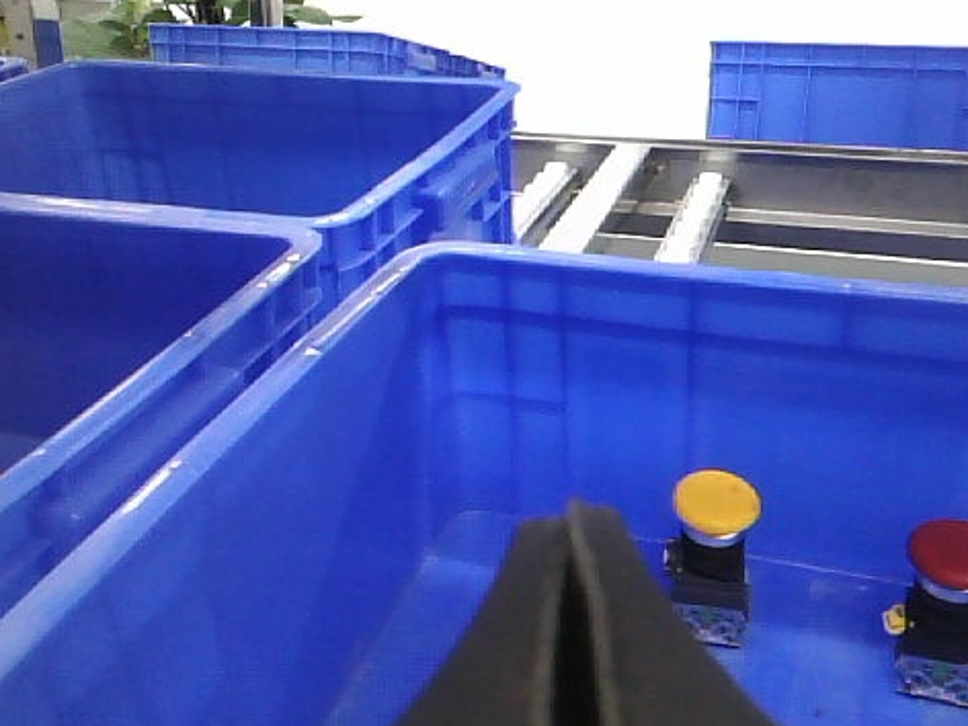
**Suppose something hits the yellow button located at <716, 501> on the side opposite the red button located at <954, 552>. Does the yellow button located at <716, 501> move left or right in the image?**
right

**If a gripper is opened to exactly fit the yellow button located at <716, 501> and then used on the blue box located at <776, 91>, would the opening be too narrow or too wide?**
too narrow

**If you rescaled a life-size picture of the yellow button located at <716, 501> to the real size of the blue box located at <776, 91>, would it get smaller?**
no

